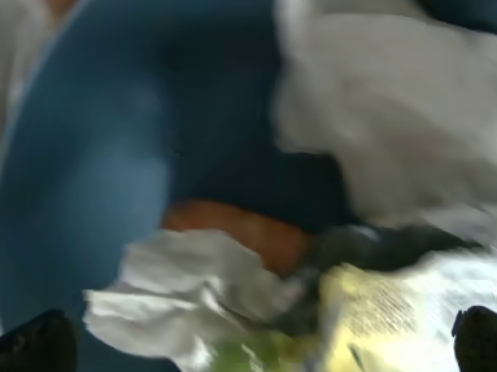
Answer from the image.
end effector tip to the yellow-green wrapper at pixel [402, 324] distance (cm) = 5
